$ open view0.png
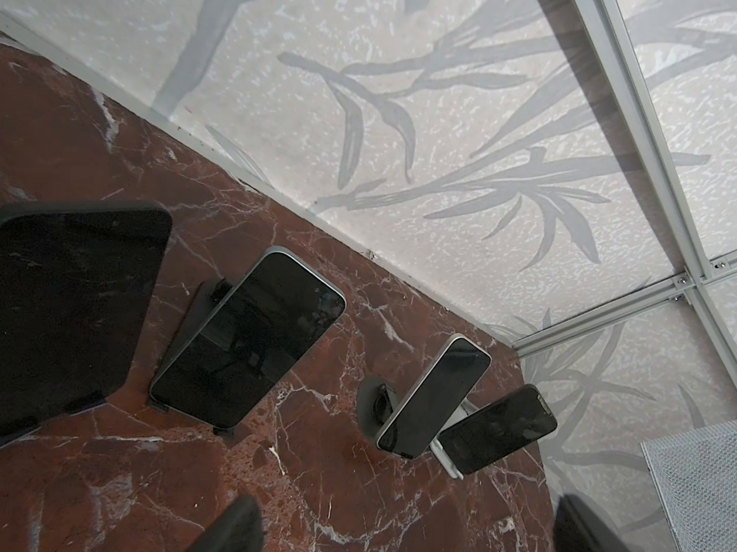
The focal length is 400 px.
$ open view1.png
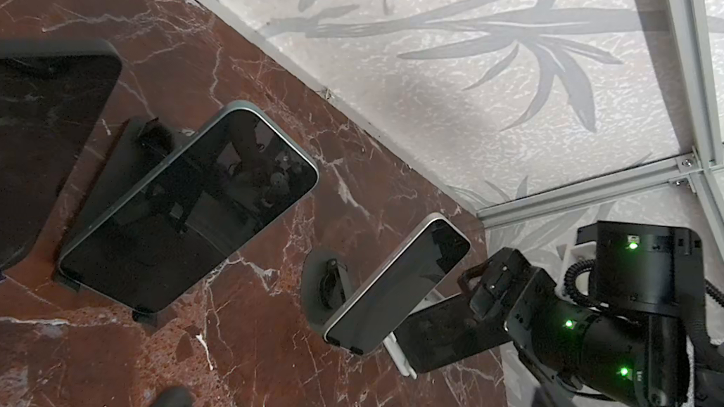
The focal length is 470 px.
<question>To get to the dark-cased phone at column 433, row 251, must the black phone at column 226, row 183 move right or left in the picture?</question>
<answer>right</answer>
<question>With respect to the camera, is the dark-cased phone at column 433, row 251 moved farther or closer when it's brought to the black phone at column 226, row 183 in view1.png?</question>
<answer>closer</answer>
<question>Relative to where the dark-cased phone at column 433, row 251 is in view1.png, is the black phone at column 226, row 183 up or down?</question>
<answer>up</answer>
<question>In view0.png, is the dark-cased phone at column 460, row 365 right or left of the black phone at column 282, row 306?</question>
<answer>right</answer>
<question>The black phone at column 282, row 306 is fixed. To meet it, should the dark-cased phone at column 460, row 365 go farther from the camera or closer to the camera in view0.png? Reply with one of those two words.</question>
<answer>closer</answer>
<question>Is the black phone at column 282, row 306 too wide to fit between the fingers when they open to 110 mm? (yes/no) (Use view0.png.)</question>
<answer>no</answer>
